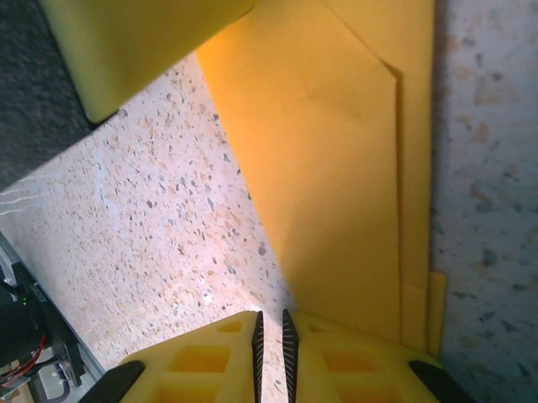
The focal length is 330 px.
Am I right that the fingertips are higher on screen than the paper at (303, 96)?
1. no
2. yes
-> 1. no
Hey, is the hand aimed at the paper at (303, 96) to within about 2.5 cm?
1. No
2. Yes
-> 1. No
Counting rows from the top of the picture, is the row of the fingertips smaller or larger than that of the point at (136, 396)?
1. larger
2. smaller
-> 2. smaller
